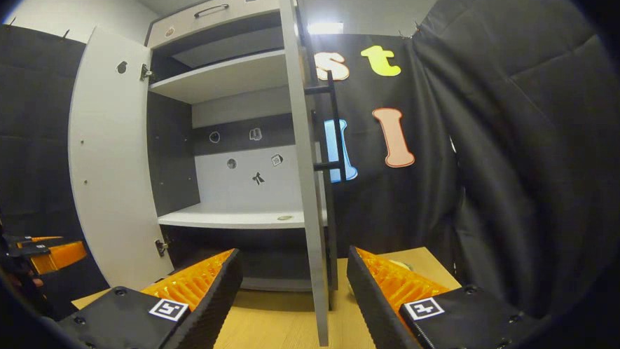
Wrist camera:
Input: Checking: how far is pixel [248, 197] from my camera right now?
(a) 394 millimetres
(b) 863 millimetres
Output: (b) 863 millimetres
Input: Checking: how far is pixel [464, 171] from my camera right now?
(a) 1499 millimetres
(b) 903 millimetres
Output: (b) 903 millimetres
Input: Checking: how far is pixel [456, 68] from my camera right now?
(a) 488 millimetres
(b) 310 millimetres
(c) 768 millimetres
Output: (c) 768 millimetres
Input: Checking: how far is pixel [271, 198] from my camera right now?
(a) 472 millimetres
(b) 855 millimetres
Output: (b) 855 millimetres
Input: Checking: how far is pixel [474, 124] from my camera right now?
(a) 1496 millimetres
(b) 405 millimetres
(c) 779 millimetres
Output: (c) 779 millimetres
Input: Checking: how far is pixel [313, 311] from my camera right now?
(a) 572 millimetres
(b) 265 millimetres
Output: (a) 572 millimetres
